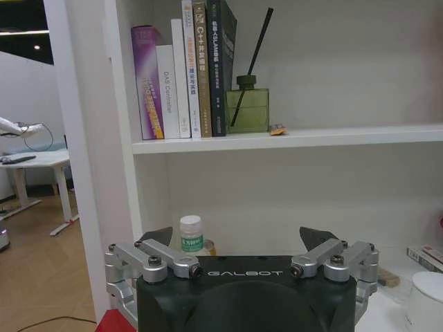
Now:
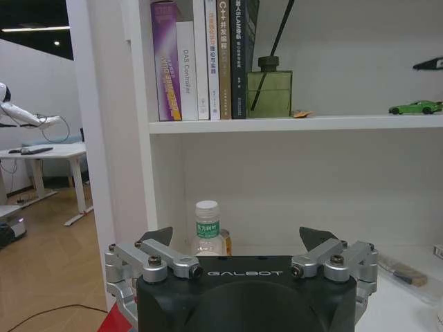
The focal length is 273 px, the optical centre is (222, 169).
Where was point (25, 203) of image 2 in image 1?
[7, 213]
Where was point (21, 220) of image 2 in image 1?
[4, 231]
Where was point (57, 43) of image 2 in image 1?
[37, 47]
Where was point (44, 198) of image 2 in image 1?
[28, 208]
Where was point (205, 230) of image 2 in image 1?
[190, 244]
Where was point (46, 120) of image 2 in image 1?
[28, 128]
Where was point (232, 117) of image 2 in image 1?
[213, 135]
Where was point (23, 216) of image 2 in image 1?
[6, 227]
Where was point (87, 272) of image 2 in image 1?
[75, 282]
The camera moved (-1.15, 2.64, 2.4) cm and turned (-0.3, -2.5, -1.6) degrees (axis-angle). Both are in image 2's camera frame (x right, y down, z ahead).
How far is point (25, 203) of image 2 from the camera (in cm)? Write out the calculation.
Same point in image 1: (7, 213)
Lens distortion: small
Corrected for the turn = (7, 213) rotated by (0.3, 2.5, 1.6) degrees = (25, 204)
Disparity in y = 204 - 203 = 1 px, too small to triangulate
Estimated depth ≈ 346.1 cm
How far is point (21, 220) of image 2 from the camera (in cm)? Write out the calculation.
Same point in image 1: (4, 231)
Lens distortion: small
Corrected for the turn = (4, 231) rotated by (0.3, 2.5, 1.6) degrees = (22, 222)
Disparity in y = 222 - 220 = 2 px, too small to triangulate
Estimated depth ≈ 253.7 cm
